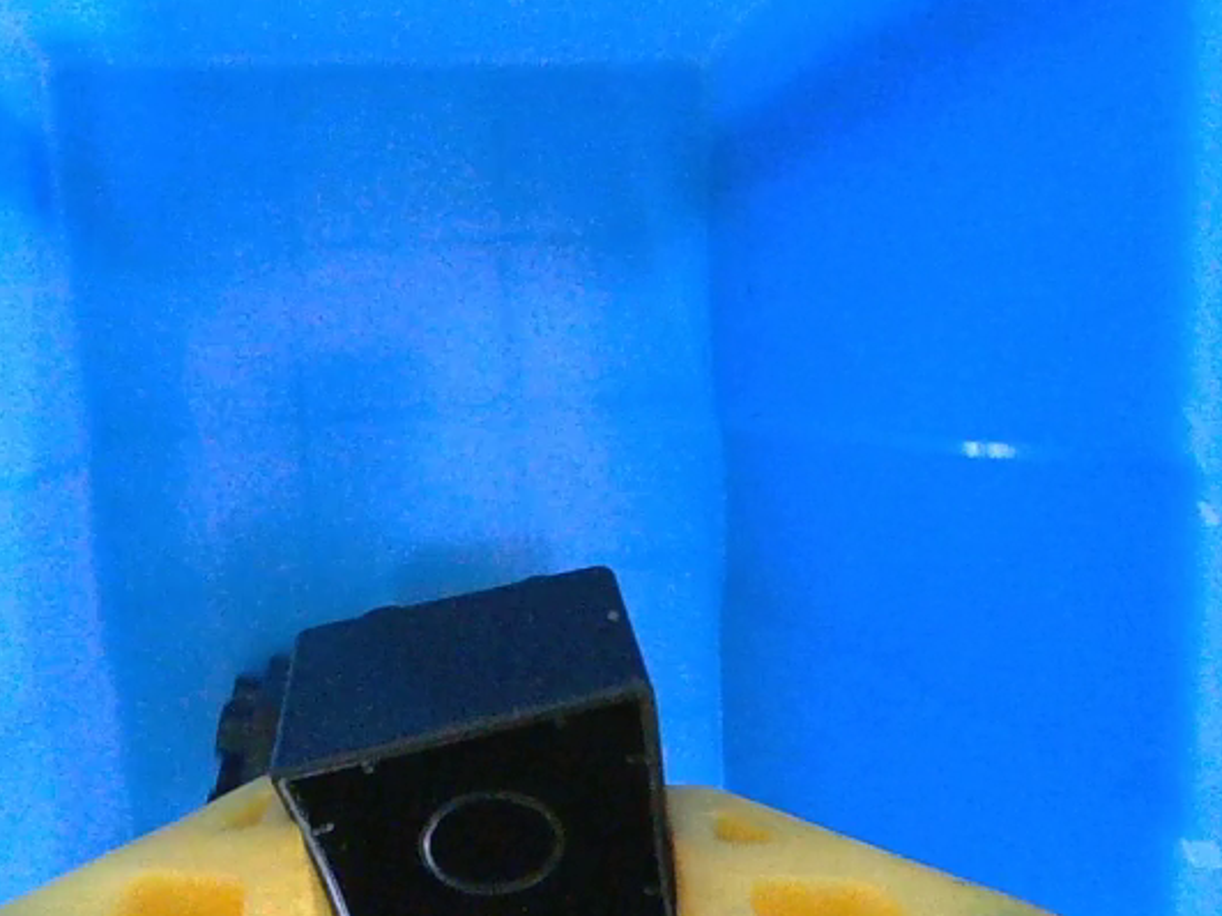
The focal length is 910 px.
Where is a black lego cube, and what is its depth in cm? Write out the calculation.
Pixel: (468, 767)
Edges: (296, 818), (658, 753)
Size in pixels = sqrt((658 - 296)^2 + (818 - 753)^2) = 368 px
Physical size ≈ 3.2 cm
Depth = focal length * physical size / size in pixels = 910 * 3.2 / 368 = 7.9 cm
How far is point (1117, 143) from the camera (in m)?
0.09
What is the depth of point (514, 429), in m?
0.18
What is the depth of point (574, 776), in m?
0.08
